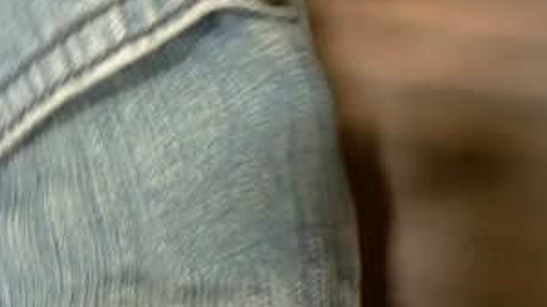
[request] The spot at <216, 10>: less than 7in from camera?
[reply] Yes.
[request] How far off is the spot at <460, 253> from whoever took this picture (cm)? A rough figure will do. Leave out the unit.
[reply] 10
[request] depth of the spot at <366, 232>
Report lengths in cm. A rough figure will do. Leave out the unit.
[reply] 10
